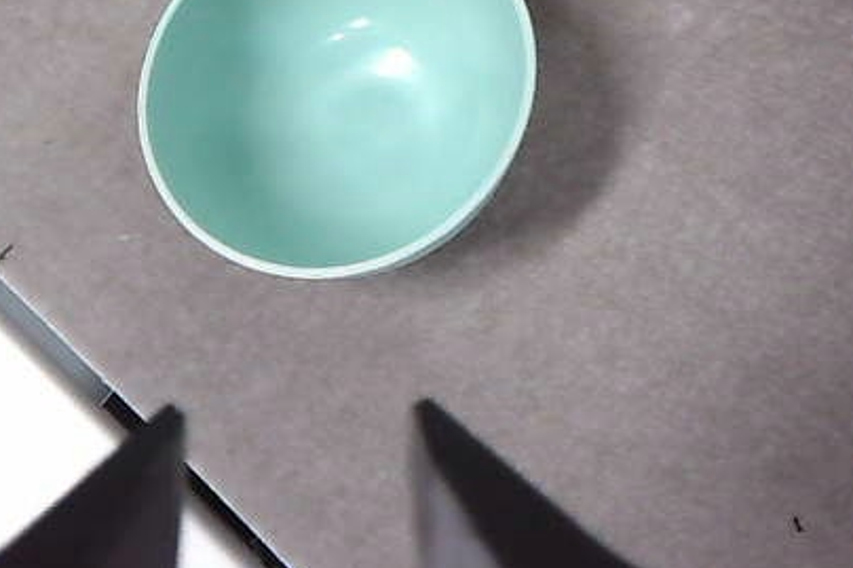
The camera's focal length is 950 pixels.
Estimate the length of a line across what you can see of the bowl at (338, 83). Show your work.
Actual size ≈ 12.2 cm
Edge pixels: (140, 88), (535, 88)
Apparent size = 535 - 140 = 395 px
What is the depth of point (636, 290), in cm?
29.1
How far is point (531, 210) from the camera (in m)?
0.308
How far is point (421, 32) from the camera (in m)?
0.326
